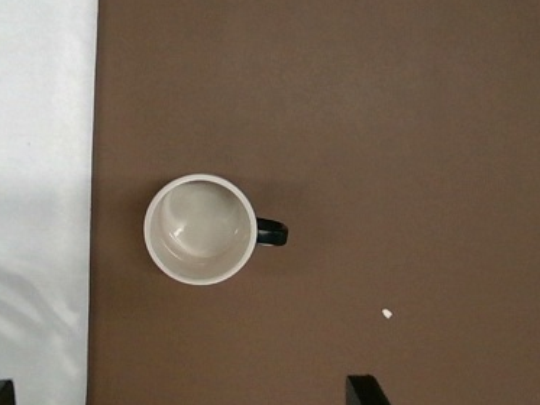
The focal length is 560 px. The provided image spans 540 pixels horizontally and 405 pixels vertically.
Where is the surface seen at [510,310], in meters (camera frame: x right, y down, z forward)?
(0.243, 0.109, 0.597)

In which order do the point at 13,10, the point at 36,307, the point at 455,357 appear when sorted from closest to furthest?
the point at 13,10 → the point at 36,307 → the point at 455,357

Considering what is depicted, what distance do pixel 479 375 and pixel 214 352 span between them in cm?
27.4

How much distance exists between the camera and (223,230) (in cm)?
55.5

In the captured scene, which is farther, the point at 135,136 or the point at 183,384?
the point at 183,384

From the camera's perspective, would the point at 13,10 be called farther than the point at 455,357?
No

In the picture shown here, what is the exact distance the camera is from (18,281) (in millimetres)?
542

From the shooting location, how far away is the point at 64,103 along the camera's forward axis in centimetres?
52.6

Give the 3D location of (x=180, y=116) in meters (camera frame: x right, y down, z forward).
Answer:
(-0.089, -0.085, 0.541)

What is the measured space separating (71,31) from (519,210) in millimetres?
476

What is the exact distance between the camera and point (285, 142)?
55.4cm

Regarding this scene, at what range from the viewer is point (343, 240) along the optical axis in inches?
22.50

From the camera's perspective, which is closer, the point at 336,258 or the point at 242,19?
the point at 242,19

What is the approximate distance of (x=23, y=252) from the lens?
0.539 metres

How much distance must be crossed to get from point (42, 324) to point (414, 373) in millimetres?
383

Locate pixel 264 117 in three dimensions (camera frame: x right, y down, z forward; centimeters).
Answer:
(-0.7, -8.3, 54.9)

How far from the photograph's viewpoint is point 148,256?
0.555 meters

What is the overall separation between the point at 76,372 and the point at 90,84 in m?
0.290

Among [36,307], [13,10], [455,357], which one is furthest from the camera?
[455,357]

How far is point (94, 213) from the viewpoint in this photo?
21.43 inches

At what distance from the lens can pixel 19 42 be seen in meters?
0.514

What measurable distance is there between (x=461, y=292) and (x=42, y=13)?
498 mm

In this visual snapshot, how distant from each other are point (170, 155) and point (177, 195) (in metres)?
0.041
